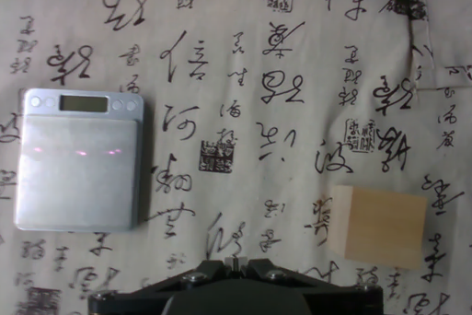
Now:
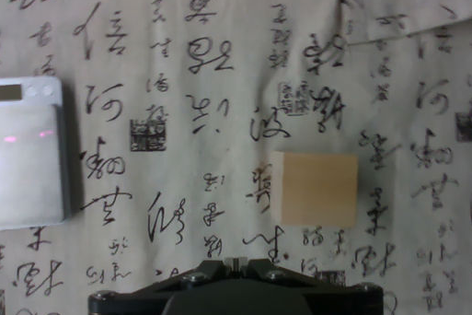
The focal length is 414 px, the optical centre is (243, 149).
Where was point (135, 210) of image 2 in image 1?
[196, 228]
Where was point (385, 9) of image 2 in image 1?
[454, 59]
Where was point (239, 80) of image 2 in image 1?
[308, 113]
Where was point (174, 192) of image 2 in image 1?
[235, 214]
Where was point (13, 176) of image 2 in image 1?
[88, 182]
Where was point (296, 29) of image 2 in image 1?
[367, 70]
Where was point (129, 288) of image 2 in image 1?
hidden
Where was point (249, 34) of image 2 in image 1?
[322, 71]
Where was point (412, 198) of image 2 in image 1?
[471, 248]
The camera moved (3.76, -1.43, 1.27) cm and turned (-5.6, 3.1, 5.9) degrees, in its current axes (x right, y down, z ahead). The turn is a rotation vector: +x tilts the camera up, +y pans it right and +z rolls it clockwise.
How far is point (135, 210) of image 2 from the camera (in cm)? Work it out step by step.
Same point in image 1: (196, 228)
Lens distortion: small
Corrected for the turn = (196, 228) rotated by (5.6, -3.1, -5.9) degrees = (180, 193)
Disparity in x = 180 - 135 = 45 px
Pixels from centre = 180 - 243 = -63 px
Depth = (focal length * move right - pixels from centre * move ahead) / disparity = (414 * 3.76 - (-63) * 1.27) / 45 = (1556.64 - (-80.01)) / 45 = 1636.65 / 45 = 36.4 cm
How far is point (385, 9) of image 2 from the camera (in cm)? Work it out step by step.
Same point in image 1: (454, 59)
Lens distortion: small
Corrected for the turn = (454, 59) rotated by (5.6, -3.1, -5.9) degrees = (420, -2)
Disparity in x = 420 - 385 = 35 px
Pixels from centre = 420 - 243 = 177 px
Depth = (focal length * move right - pixels from centre * move ahead) / disparity = (414 * 3.76 - 177 * 1.27) / 35 = (1556.64 - 224.79) / 35 = 1331.85 / 35 = 38.1 cm
